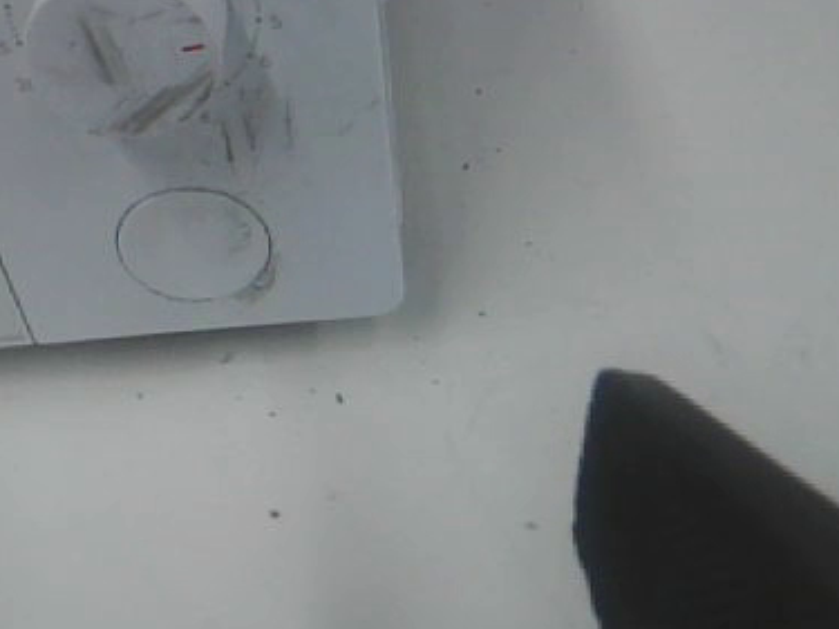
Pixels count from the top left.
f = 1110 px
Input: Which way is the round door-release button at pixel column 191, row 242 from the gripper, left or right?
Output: left
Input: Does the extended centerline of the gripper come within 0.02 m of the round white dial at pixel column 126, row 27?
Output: no
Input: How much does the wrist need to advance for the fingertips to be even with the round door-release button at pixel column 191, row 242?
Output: 13.2 cm
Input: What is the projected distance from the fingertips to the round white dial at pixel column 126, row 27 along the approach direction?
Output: 9.4 cm
